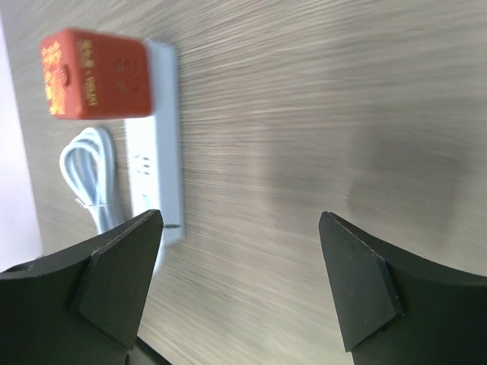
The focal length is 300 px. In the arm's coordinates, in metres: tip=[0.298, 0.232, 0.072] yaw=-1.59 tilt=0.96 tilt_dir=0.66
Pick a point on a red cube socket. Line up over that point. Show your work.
Red cube socket: at (97, 79)
Going straight down, the gripper lands at: (300, 198)
Offset right in the image ~ -0.112 m
Offset up in the image ~ 0.076 m
Image right, in the arm's axes = (cos(yaw), sin(yaw)) = (cos(-1.59), sin(-1.59)) = (-0.019, -1.000)
Image up, in the arm's axes = (-sin(yaw), cos(yaw)) = (1.000, -0.019)
Move = offset right * image right + offset up * image up = -0.112 * (-0.019, -1.000) + 0.076 * (1.000, -0.019) = (0.078, 0.111) m
New position = tip + move = (0.298, 0.232) + (0.078, 0.111) = (0.376, 0.343) m
Distance to move = sqrt(0.078**2 + 0.111**2) = 0.136 m
Lined up before moving (within 0.02 m)? 0.136 >= 0.02, so no
